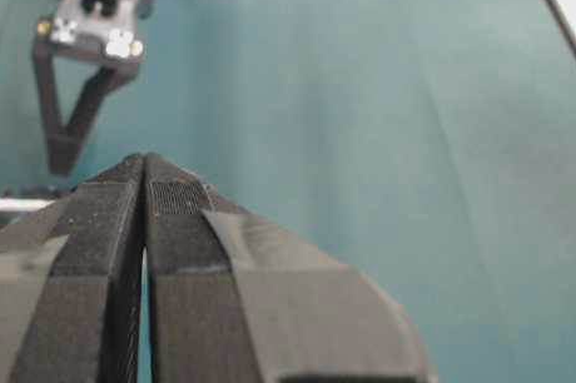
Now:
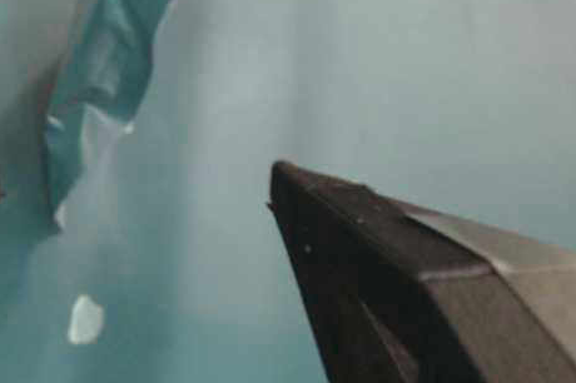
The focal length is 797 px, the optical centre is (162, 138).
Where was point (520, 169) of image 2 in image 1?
[522, 309]
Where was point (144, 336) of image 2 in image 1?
out of view
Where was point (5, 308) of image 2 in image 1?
out of view
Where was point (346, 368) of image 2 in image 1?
on the gripper
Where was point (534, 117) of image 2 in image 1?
[527, 259]
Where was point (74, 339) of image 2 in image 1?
out of view
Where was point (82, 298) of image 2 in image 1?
out of view
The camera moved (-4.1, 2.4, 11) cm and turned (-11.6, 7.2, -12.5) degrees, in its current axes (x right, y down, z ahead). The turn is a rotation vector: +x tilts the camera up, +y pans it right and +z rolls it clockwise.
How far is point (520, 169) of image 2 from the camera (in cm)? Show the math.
Match in image 1: (522, 309)
Lens distortion: small
With the camera's turn undone = (522, 309) rotated by (11.6, -7.2, 12.5) degrees = (374, 200)
Parallax in x = 374 - 520 = -146 px
Pixels from centre = 374 - 162 = 212 px
Depth = (focal length * move right - pixels from centre * move ahead) / parallax = (797 * (-4.1) - 212 * 11) / (-146) = (-3267.7 - 2332) / (-146) = -5599.7 / (-146) = 38.4 cm
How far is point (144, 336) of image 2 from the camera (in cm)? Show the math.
Match in image 1: out of view, so can't triangulate
Depth ≈ 29.0 cm
